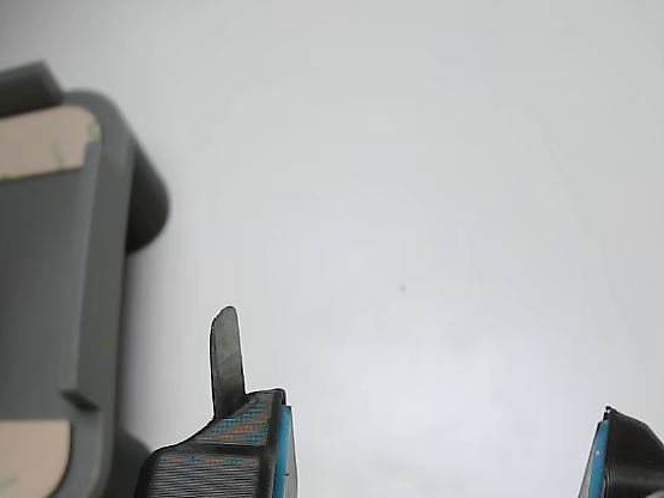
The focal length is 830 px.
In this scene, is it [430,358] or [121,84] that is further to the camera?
[121,84]

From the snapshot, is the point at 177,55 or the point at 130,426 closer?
the point at 130,426

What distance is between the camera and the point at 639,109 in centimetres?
32.3

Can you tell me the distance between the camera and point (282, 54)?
1.201 feet

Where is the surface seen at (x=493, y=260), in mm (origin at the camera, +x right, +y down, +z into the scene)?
(60, 4, 305)

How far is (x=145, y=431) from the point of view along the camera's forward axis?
0.983 ft

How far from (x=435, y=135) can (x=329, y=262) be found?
6.9 centimetres

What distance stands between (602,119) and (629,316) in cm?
8.8

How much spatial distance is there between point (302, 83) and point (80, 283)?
15.4 cm

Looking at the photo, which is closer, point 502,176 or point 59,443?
point 59,443

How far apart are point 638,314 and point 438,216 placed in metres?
0.09

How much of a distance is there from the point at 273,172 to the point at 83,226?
4.12 inches

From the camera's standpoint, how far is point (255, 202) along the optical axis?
334mm

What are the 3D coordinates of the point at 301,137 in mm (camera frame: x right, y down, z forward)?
(-13, -47, 344)

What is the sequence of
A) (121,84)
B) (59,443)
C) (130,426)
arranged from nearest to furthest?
(59,443) < (130,426) < (121,84)

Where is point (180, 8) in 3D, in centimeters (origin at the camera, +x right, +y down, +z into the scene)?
(-7.7, -12.1, 39.2)

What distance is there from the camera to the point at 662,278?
290mm

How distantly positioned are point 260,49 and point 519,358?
0.18 m

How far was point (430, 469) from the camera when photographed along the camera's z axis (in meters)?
0.28

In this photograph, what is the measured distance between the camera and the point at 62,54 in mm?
395

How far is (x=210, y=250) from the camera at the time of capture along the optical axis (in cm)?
32.8

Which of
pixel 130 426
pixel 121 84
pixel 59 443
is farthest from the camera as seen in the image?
pixel 121 84

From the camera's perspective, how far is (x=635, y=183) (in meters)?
0.31
